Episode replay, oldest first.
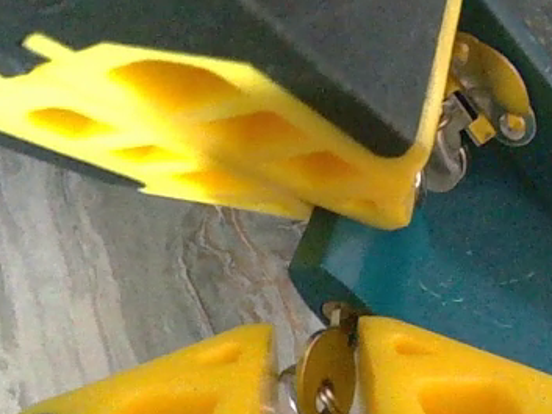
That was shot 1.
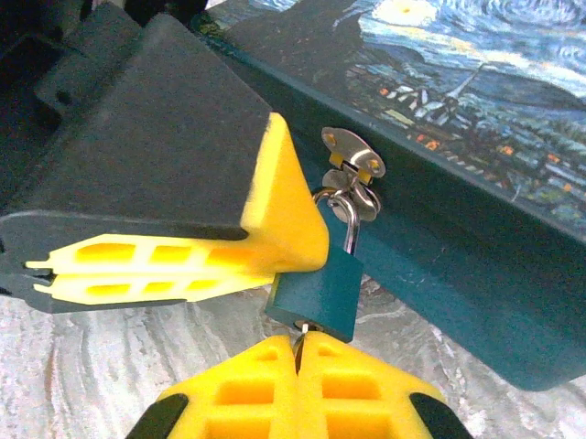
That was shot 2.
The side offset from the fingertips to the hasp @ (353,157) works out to 1.6 cm right.
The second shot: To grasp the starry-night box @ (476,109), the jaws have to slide right.
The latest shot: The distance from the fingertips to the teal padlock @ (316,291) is 1.7 cm.
